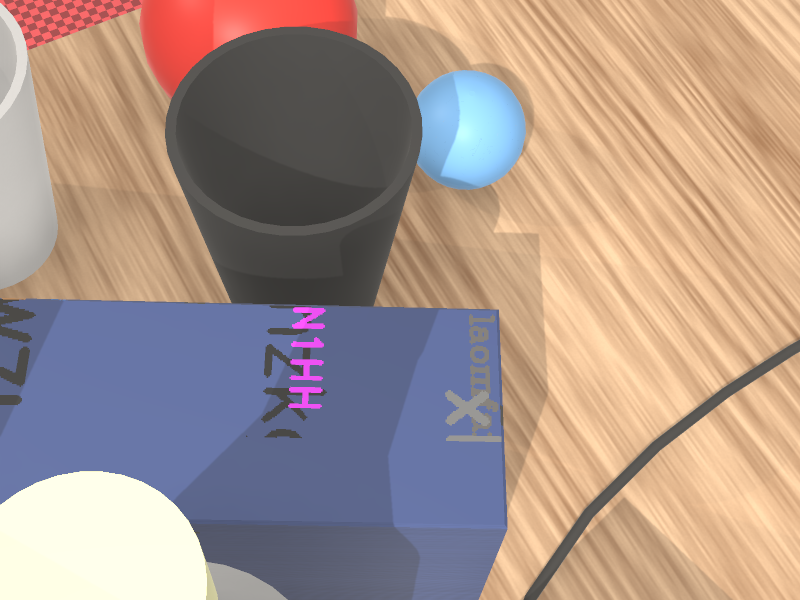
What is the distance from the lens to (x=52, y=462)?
29.1 centimetres

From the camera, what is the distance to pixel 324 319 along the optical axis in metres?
0.313

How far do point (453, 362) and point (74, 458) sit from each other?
0.098 meters

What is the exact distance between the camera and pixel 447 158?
41.5cm

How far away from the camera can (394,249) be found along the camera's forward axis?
1.416ft

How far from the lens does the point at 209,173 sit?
37.1 cm

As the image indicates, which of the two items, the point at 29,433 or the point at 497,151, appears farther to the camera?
the point at 497,151

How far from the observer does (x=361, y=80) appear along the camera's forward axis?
1.179ft

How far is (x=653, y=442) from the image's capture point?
1.303ft

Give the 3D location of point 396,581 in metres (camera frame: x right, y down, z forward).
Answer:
(-0.001, 0.079, 0.333)

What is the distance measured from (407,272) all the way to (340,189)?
1.66 inches

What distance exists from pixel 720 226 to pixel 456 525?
203 mm

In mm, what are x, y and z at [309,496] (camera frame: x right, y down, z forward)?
(-22, 48, 290)

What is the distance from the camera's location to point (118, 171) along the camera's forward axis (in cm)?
44.2

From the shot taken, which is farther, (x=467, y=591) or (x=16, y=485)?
(x=467, y=591)

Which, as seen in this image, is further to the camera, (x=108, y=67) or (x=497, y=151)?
(x=108, y=67)

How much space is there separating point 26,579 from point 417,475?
16.1cm
